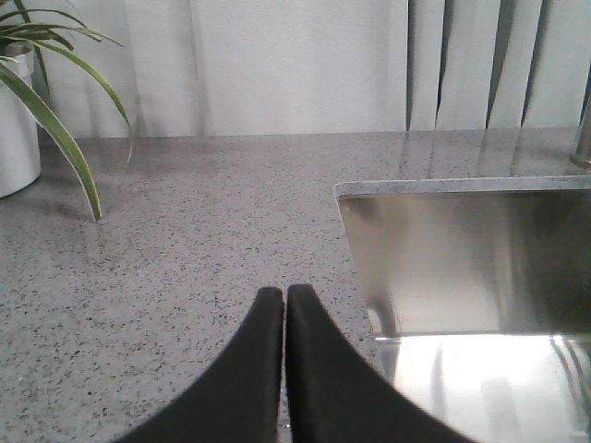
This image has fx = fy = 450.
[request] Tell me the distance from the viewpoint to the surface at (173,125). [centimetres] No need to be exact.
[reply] 66
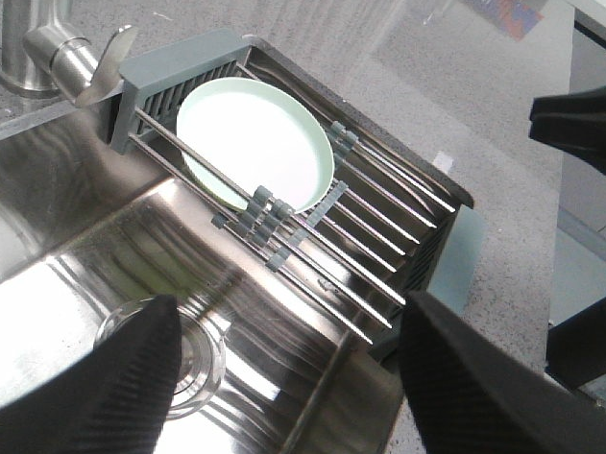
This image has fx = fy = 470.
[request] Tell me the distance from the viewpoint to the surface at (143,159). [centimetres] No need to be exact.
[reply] 53
